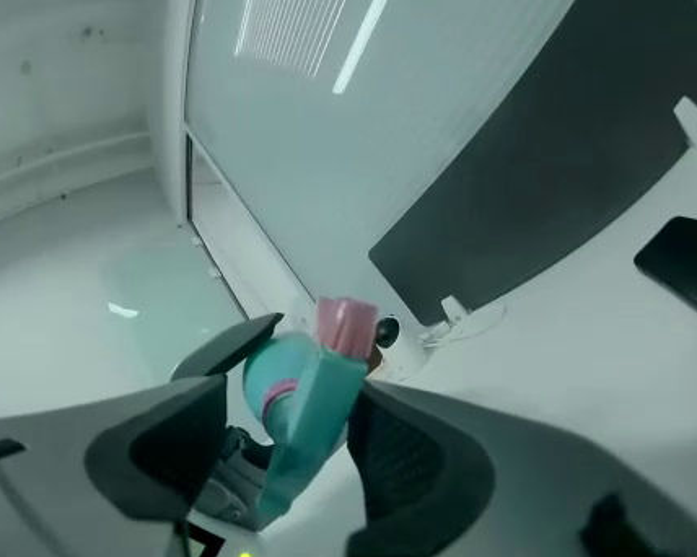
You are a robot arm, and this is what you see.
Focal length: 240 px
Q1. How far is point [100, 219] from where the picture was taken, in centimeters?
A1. 149.1 centimeters

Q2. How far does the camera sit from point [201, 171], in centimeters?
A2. 153.1 centimeters

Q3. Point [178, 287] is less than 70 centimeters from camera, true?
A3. No

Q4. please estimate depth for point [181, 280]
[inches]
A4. 66.1 inches

